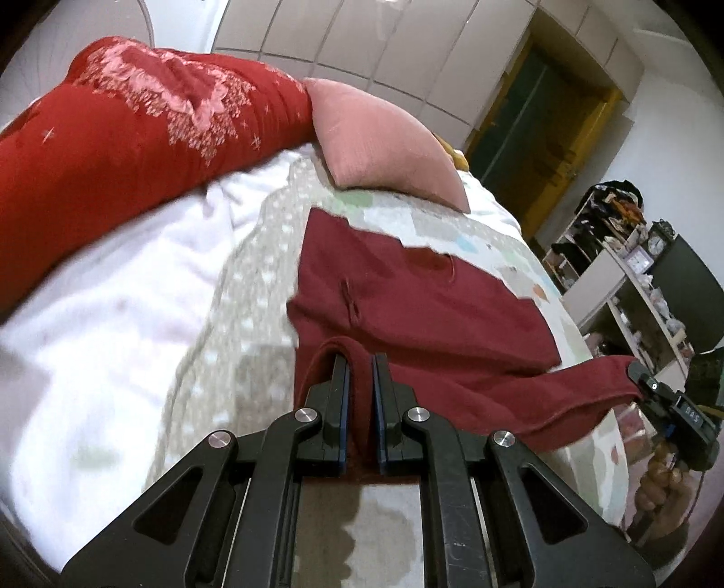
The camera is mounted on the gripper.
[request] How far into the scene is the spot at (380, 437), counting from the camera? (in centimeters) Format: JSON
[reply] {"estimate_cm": 7.1}
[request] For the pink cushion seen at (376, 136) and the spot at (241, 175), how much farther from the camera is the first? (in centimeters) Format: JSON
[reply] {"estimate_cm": 6.4}
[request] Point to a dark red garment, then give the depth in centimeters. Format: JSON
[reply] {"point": [426, 299], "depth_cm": 33.3}
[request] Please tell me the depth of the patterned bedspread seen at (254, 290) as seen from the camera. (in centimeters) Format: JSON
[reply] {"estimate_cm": 27.3}
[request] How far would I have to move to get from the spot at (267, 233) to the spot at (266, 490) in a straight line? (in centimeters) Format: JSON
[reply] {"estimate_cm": 33.0}
